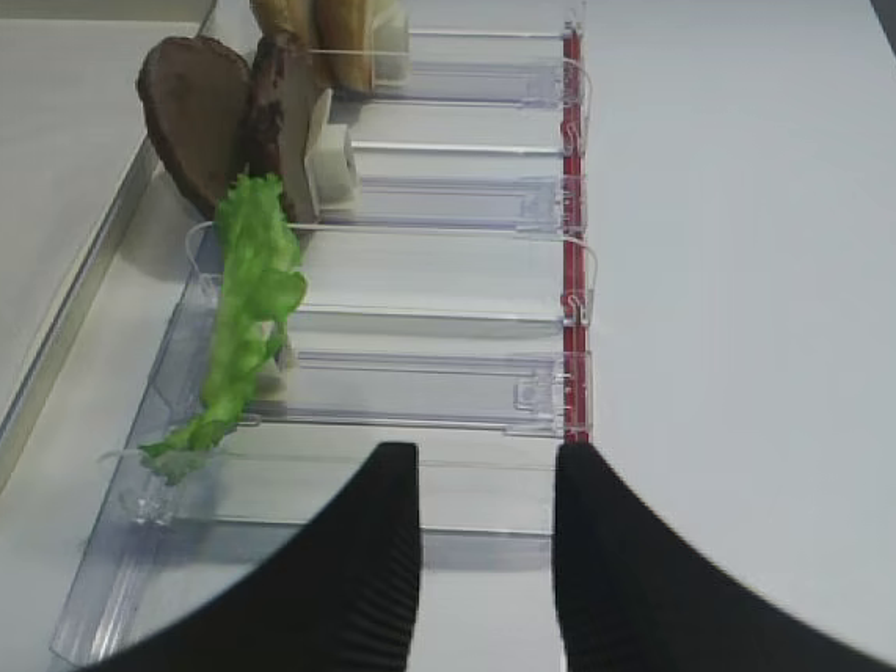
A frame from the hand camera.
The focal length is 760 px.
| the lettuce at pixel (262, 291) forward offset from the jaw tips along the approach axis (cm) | 13 |
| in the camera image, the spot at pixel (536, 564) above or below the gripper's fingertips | below |
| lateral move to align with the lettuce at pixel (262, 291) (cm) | 7 to the left |
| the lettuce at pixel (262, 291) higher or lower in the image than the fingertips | higher |
